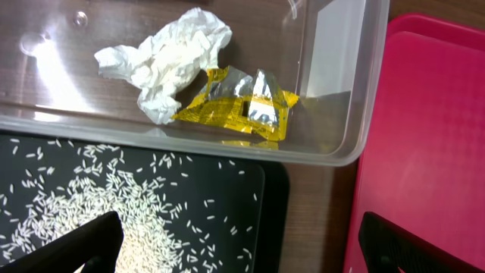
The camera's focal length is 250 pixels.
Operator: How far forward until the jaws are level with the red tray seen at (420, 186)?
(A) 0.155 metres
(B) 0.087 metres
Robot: A
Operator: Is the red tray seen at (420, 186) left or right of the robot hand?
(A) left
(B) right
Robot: B
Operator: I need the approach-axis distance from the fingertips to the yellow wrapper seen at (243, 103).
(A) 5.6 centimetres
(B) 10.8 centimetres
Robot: B
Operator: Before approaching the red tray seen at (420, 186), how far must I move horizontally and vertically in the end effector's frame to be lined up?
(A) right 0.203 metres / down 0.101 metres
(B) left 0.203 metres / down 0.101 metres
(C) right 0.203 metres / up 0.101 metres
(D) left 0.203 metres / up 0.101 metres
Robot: A
